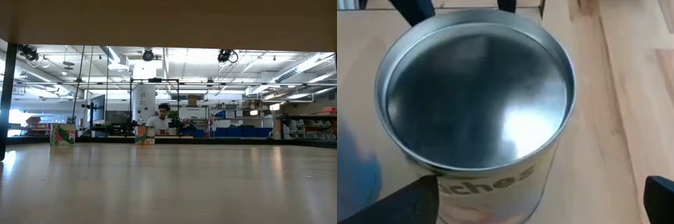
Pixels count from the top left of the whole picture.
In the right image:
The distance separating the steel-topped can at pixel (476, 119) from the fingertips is 0.032 m.
